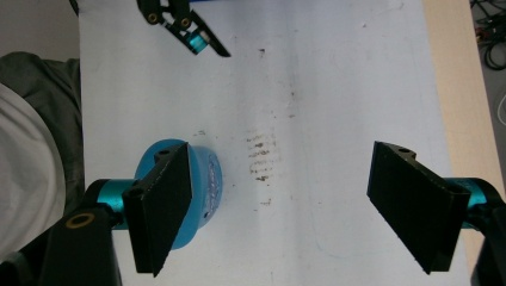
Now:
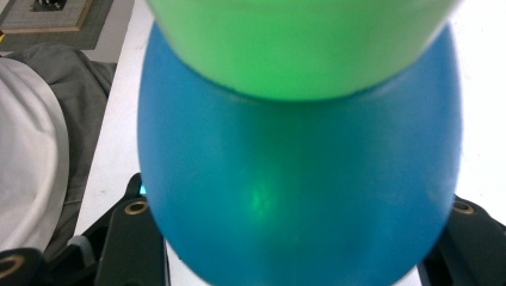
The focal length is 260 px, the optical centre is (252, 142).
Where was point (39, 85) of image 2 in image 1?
[17, 100]
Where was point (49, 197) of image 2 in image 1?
[55, 181]
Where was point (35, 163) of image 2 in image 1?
[39, 162]
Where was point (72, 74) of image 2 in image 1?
[38, 86]
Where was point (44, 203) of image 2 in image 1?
[54, 186]
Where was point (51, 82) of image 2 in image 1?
[24, 95]
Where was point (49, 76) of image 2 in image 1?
[22, 91]
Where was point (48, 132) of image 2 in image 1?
[40, 140]
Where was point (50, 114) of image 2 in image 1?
[35, 124]
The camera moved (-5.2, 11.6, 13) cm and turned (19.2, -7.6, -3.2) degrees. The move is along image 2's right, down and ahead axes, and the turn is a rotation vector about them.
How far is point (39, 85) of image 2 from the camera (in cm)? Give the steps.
In image 1: (17, 100)
Lens distortion: small
Corrected for the turn = (17, 100) rotated by (-19.2, 7.6, 3.2) degrees = (74, 177)
Disparity in y = 177 - 85 = 92 px
Pixels from centre = 177 - 142 = 35 px
Depth = (focal length * move down - pixels from centre * move ahead) / disparity = (260 * 11.6 - 35 * 13) / 92 = (3016 - 455) / 92 = 2561 / 92 = 27.8 cm
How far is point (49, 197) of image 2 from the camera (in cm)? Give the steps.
In image 1: (55, 181)
Lens distortion: small
Corrected for the turn = (55, 181) rotated by (-19.2, 7.6, 3.2) degrees = (84, 259)
Disparity in y = 259 - 197 = 62 px
Pixels from centre = 259 - 142 = 117 px
Depth = (focal length * move down - pixels from centre * move ahead) / disparity = (260 * 11.6 - 117 * 13) / 62 = (3016 - 1521) / 62 = 1495 / 62 = 24.1 cm
